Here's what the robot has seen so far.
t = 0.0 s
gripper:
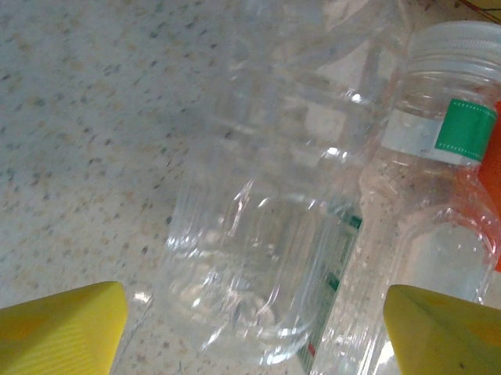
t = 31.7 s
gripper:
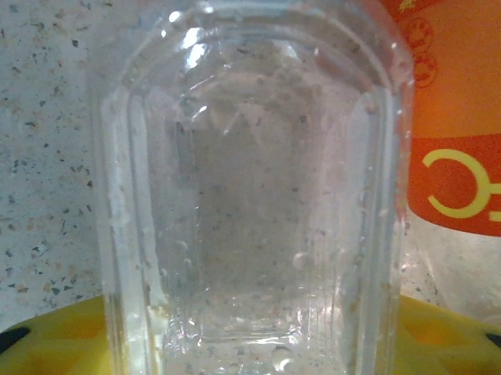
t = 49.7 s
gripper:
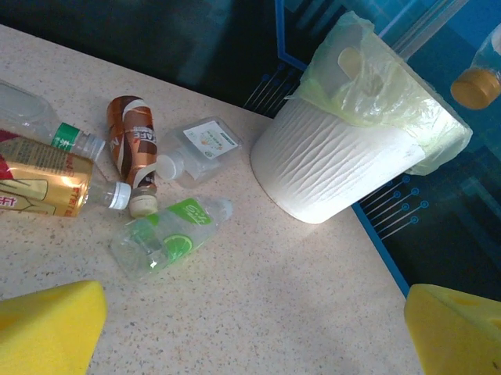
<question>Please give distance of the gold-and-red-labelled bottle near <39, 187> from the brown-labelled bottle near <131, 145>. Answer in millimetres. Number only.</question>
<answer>125</answer>
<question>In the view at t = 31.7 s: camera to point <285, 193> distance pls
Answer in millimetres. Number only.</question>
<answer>108</answer>
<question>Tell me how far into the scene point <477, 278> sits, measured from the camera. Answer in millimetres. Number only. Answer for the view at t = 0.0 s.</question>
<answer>118</answer>
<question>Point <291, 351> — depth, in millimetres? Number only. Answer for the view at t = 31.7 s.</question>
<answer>114</answer>
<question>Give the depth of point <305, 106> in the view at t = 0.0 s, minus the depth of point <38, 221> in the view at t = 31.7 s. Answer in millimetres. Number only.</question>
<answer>42</answer>
